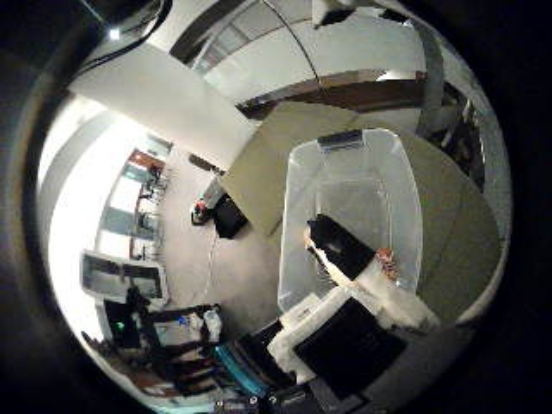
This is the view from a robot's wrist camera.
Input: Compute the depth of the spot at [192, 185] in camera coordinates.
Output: Roughly 2.47 m.
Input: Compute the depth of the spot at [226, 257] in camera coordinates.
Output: Roughly 1.31 m.
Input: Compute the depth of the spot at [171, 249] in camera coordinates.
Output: Roughly 2.30 m.
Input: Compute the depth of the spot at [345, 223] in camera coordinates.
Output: Roughly 0.40 m.
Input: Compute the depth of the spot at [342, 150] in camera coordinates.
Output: Roughly 0.33 m.
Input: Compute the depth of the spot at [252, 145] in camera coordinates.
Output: Roughly 0.81 m.
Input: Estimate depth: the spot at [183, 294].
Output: Looks like 1.66 m.
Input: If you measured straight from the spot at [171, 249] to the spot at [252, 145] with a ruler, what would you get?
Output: ~2.94 m
